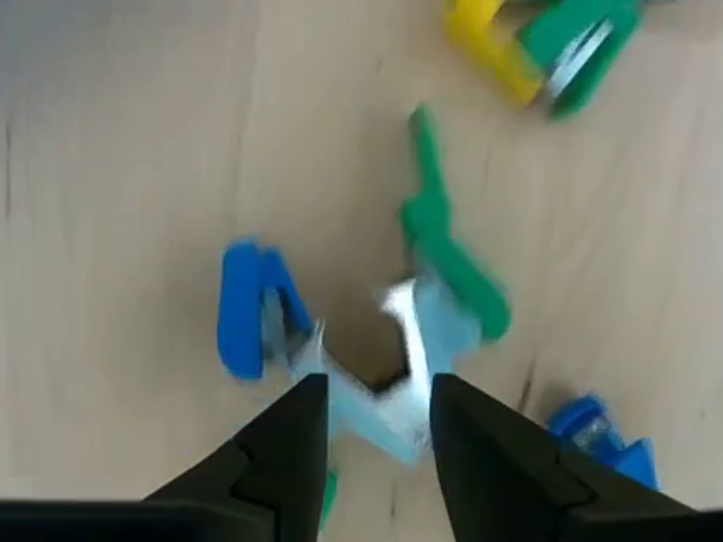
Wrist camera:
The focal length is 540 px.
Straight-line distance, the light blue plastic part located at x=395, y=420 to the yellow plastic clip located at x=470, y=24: 110 mm.
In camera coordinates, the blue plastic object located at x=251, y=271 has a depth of 146 mm.
